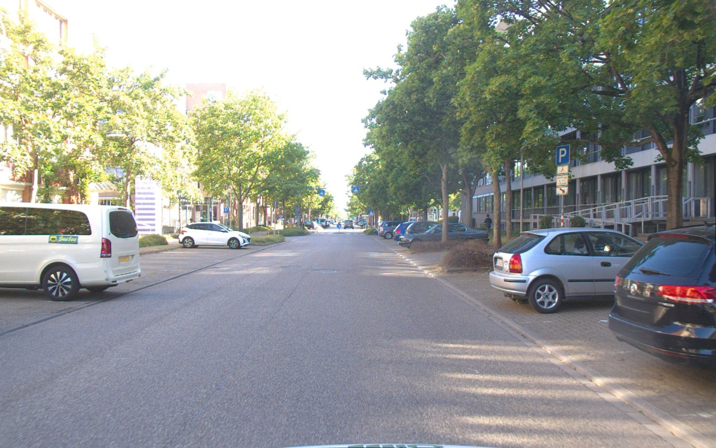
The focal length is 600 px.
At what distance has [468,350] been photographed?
7.46 m

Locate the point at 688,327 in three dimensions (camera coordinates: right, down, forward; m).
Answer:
(2.81, 0.88, 5.20)

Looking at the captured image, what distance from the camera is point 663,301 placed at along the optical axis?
5.60m

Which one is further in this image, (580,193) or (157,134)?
(580,193)

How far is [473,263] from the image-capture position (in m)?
19.1

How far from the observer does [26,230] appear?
39.4 ft

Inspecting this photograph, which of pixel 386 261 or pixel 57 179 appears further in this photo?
pixel 57 179

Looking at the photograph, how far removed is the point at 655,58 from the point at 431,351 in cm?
498

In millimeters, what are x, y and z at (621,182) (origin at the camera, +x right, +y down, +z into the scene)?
(16461, -2277, 38414)

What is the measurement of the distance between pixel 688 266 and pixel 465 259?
13726 millimetres

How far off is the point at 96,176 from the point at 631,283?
38318mm

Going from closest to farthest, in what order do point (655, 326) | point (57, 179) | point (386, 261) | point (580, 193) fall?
point (655, 326), point (386, 261), point (57, 179), point (580, 193)

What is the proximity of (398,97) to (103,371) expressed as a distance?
42.7 feet

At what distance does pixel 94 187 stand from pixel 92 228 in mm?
33000

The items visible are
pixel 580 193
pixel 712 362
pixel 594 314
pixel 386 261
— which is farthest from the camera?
pixel 580 193

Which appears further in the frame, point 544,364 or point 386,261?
point 386,261

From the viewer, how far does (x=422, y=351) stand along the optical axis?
24.2 ft

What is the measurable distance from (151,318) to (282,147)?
103 feet

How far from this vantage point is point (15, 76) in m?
22.2

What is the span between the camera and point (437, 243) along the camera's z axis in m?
29.6

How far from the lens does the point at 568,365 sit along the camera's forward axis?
270 inches

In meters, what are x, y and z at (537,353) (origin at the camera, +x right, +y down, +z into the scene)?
(2.14, 1.56, 7.40)

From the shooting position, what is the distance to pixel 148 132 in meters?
33.8
